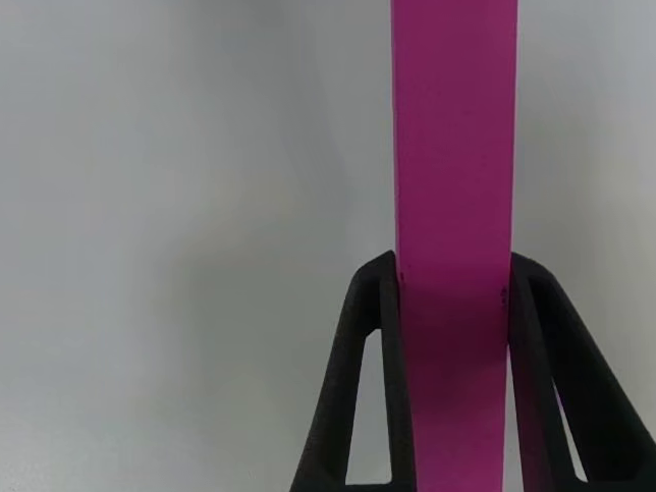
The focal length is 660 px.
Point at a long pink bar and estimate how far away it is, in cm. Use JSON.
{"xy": [454, 145], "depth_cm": 11.1}
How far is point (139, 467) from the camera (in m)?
0.156
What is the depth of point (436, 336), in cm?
12.2
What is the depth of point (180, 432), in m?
0.156
